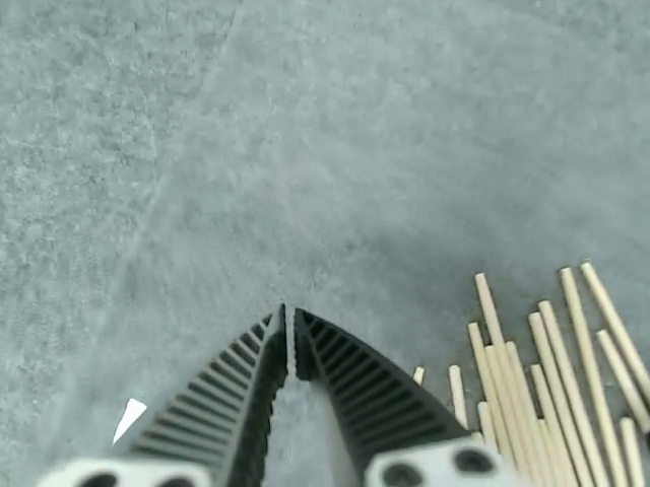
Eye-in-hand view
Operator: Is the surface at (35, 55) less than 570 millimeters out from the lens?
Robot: Yep.
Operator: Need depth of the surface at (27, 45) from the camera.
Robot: 258 millimeters.
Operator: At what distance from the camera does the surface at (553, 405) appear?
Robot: 240 millimeters.
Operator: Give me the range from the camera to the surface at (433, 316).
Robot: 246 millimeters.
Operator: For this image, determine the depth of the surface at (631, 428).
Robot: 242 millimeters.
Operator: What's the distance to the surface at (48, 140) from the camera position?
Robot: 250 millimeters.
